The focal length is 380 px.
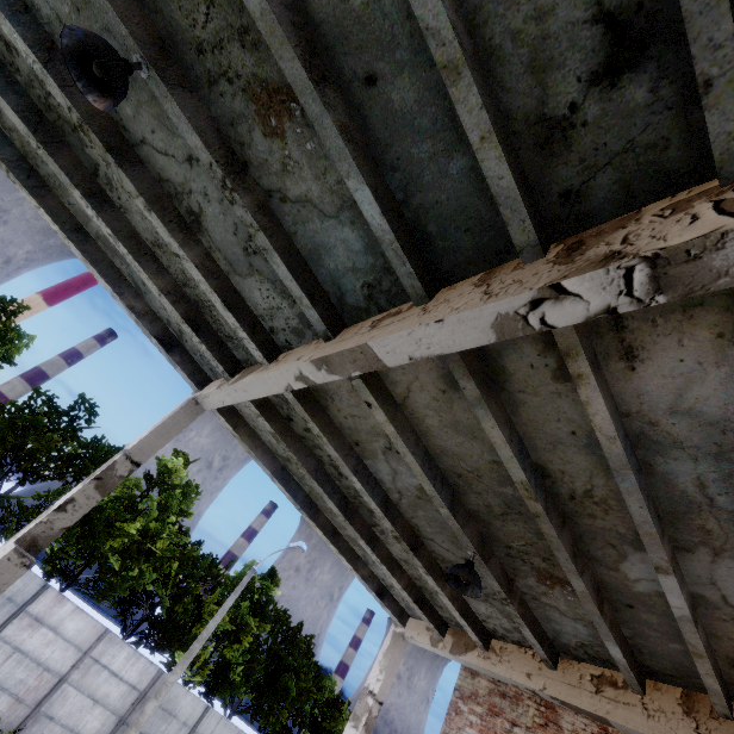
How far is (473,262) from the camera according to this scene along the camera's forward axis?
10.9 feet

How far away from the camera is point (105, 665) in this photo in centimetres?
1505

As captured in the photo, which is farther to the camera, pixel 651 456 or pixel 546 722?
pixel 546 722

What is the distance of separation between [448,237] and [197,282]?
3.56 meters

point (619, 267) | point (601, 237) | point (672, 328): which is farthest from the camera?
point (672, 328)

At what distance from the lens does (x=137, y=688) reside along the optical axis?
51.2 ft

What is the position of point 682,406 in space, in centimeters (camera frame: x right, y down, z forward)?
(269, 34, 321)

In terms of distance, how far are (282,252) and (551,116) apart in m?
2.56

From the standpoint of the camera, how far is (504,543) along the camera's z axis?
549cm

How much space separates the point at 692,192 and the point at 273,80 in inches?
125

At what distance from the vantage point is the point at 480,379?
379cm

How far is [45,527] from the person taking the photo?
477 centimetres

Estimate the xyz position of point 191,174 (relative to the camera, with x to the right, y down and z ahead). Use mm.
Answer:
(-1897, -2074, 4182)

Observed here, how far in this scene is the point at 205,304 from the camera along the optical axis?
541 cm

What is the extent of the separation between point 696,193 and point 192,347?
626 centimetres

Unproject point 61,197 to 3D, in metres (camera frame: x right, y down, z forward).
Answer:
(-4.31, -2.39, 5.48)

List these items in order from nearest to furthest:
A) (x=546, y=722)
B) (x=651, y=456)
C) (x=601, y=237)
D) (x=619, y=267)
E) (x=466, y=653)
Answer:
(x=619, y=267) < (x=601, y=237) < (x=651, y=456) < (x=546, y=722) < (x=466, y=653)

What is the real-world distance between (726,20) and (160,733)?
24.3m

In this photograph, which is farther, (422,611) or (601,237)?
(422,611)

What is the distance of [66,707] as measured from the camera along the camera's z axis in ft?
46.2

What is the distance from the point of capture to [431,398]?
4.48m

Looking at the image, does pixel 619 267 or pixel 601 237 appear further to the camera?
pixel 601 237

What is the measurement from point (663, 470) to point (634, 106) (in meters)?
3.15
